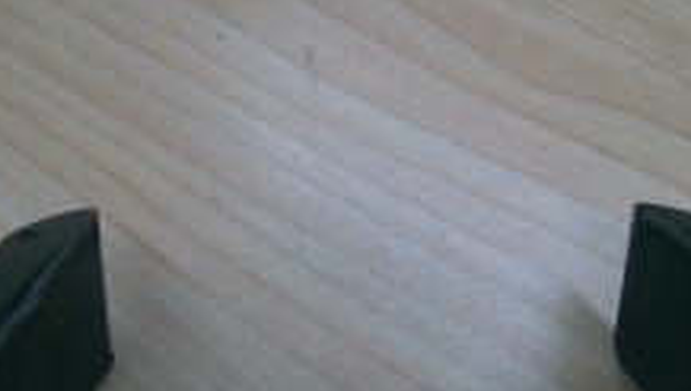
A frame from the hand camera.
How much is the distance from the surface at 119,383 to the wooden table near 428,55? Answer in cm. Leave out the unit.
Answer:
8.2
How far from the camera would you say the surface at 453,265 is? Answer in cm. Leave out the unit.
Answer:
11.5
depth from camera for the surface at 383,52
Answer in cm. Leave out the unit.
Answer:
13.7
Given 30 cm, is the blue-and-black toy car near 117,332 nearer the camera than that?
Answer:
No blue-and-black toy car visible.
